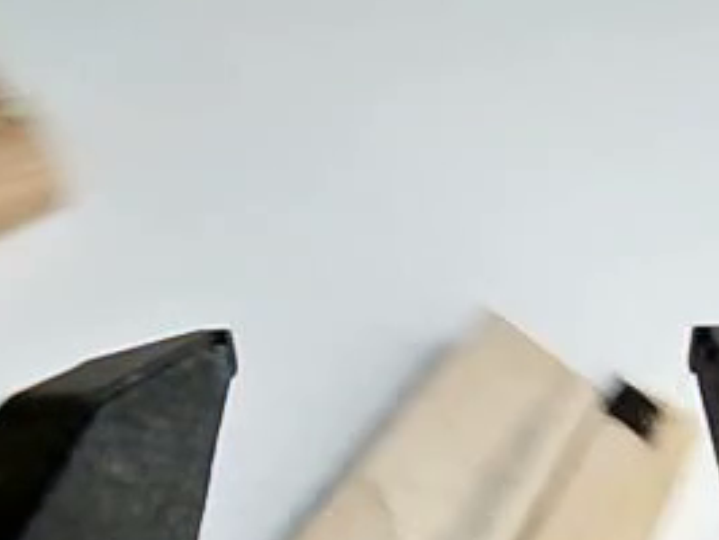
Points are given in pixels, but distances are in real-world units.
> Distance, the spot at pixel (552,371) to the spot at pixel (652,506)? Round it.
0.04m.
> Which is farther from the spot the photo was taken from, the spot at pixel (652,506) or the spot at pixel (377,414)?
The spot at pixel (377,414).
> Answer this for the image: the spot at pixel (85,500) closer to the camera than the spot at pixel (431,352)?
Yes.
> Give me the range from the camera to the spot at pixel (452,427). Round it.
0.17m.
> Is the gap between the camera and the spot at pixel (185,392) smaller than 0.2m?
Yes.
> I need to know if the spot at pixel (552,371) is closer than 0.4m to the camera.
Yes.
